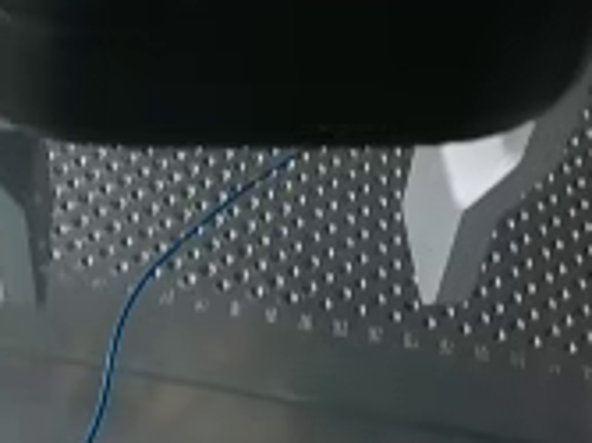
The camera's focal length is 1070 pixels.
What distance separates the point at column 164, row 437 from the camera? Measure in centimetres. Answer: 54.4 centimetres.
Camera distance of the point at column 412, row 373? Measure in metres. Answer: 0.603 metres.
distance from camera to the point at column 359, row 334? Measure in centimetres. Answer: 61.5 centimetres.
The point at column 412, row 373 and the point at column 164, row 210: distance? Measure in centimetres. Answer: 17.5 centimetres.
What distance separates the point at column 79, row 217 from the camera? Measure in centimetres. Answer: 63.2 centimetres.
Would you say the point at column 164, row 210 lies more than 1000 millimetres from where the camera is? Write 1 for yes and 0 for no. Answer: 0
